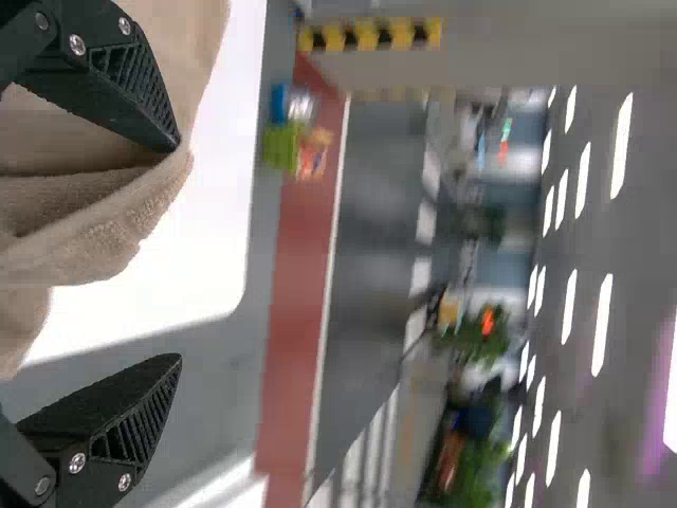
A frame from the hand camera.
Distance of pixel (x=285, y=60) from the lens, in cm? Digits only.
222.4
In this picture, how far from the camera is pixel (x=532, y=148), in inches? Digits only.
509.2
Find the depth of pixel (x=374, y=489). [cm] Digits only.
544.6
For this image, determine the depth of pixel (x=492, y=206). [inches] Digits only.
534.4
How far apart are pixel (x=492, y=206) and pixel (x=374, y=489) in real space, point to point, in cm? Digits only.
1034.2
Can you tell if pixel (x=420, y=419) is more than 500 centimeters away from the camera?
yes
